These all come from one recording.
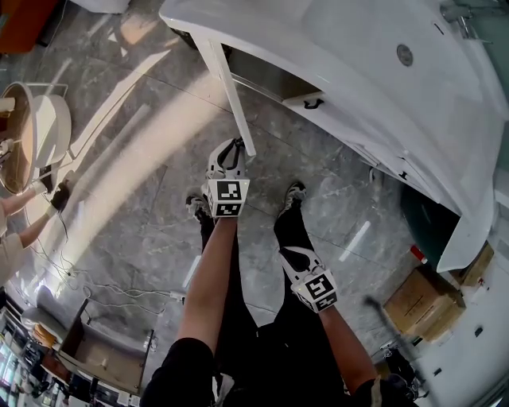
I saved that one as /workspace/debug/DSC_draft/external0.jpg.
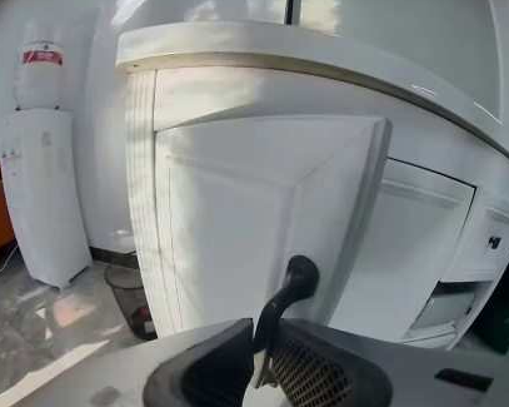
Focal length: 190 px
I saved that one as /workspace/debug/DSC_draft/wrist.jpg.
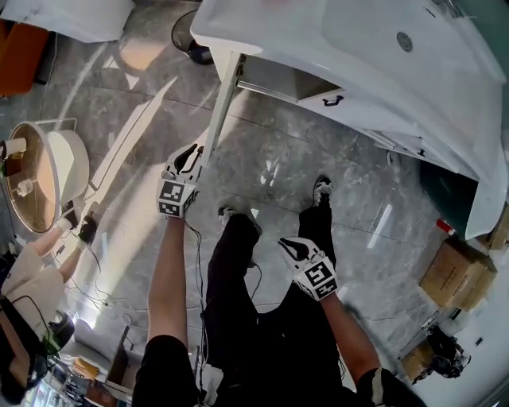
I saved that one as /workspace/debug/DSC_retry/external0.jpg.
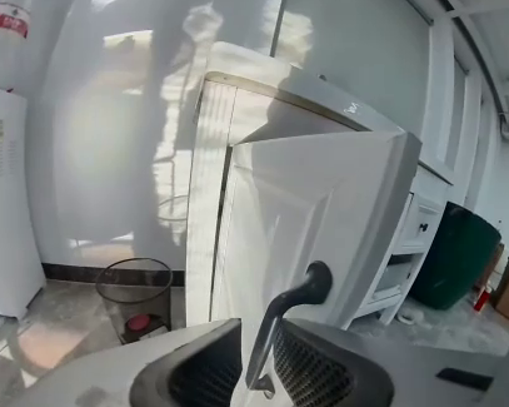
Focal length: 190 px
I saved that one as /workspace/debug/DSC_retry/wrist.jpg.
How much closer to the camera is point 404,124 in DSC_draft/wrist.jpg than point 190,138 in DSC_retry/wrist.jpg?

48.7 centimetres.

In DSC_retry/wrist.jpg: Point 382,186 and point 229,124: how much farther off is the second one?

22.8 centimetres.

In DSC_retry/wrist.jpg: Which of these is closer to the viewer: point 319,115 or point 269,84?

Point 269,84.

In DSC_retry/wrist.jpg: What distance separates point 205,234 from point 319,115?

31.5 centimetres.

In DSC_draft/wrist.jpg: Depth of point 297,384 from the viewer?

6.6 centimetres.

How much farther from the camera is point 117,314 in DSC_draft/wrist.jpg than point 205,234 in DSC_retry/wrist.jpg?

27.5 centimetres.

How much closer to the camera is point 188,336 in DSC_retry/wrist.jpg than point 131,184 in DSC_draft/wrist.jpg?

21.7 centimetres.

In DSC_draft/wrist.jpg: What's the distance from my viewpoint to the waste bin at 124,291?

45.7 centimetres.

